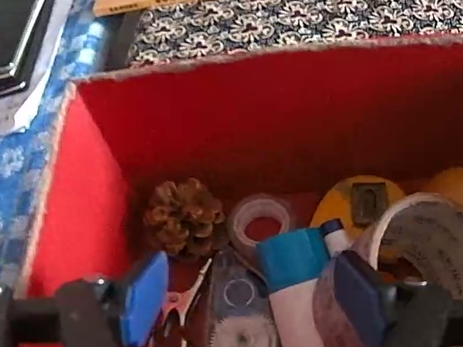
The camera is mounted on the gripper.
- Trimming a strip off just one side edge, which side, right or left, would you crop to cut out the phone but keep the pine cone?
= left
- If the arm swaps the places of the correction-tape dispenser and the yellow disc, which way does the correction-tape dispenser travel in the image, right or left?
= right
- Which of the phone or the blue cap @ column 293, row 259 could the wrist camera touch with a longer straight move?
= the phone
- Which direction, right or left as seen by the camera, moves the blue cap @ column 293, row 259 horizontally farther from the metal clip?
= right
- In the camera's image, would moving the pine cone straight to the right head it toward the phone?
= no
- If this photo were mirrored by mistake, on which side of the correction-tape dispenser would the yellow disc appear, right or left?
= left
